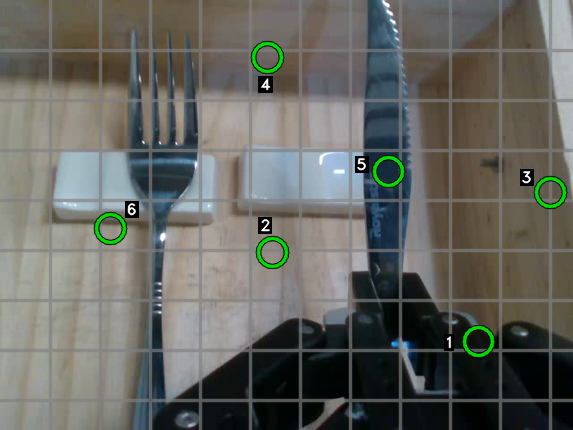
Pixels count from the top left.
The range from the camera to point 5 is 179 millimetres.
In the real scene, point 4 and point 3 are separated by 152 millimetres, point to point.
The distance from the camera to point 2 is 273 millimetres.
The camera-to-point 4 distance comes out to 286 millimetres.
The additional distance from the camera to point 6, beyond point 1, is 137 millimetres.
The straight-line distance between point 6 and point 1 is 189 millimetres.
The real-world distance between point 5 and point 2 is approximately 107 millimetres.
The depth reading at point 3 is 222 millimetres.
